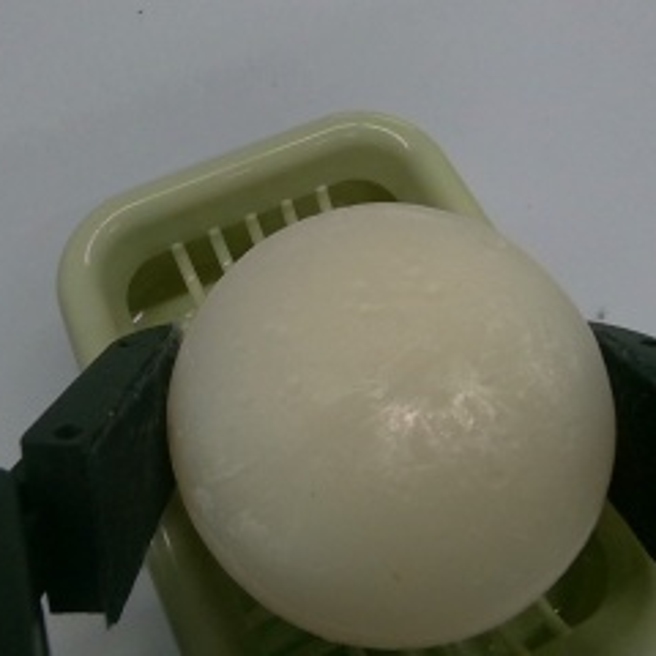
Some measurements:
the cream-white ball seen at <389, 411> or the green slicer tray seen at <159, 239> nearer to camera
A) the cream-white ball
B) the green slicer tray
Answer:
A)
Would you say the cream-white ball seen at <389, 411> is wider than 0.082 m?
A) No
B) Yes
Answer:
A)
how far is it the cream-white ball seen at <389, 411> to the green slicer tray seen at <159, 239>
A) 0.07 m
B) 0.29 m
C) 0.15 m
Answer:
A)
